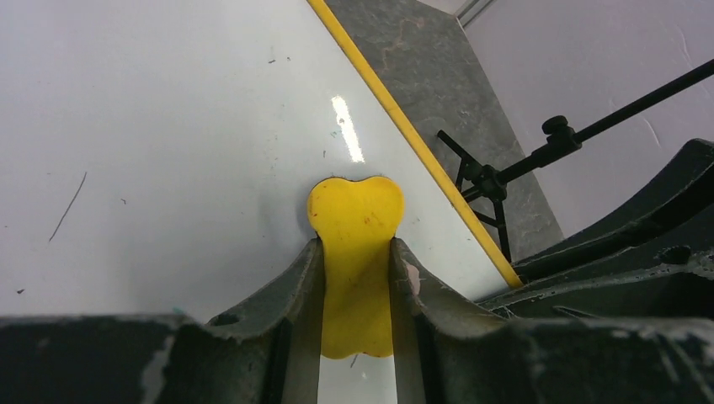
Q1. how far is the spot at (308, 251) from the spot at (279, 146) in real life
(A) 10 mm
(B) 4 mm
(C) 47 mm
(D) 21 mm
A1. (C) 47 mm

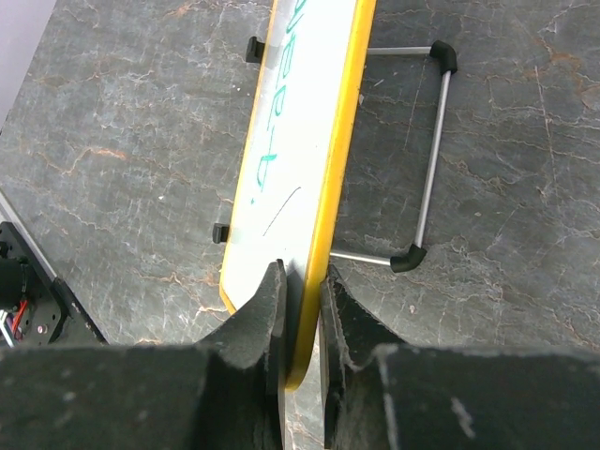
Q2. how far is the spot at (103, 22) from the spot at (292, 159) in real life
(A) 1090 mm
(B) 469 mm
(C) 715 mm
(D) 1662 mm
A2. (B) 469 mm

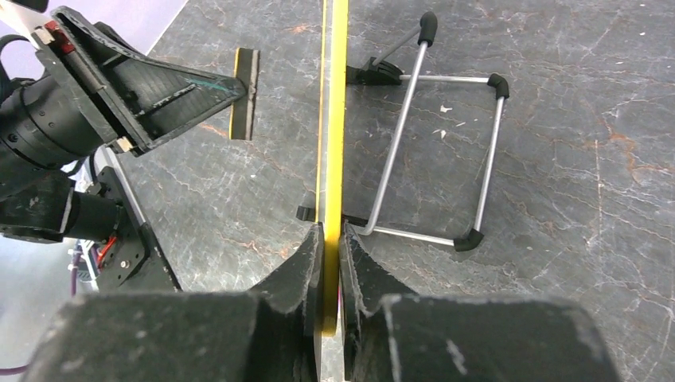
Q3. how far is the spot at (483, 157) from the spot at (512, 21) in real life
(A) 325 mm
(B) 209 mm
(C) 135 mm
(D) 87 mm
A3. (C) 135 mm

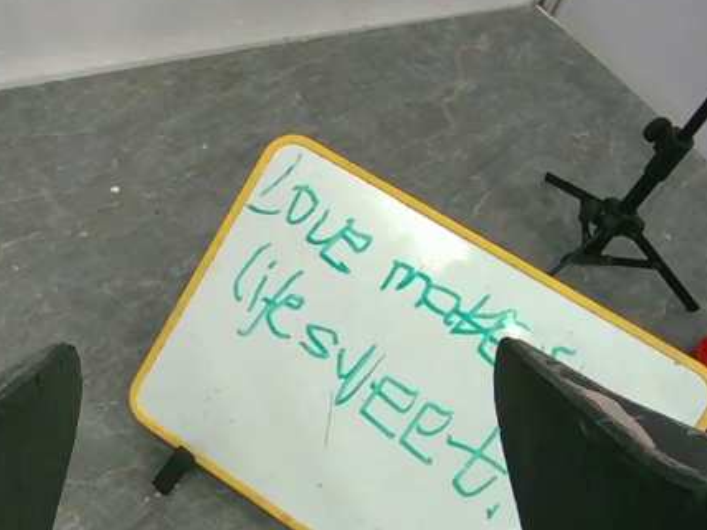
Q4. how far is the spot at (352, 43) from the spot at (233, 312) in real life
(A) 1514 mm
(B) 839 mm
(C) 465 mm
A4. (C) 465 mm

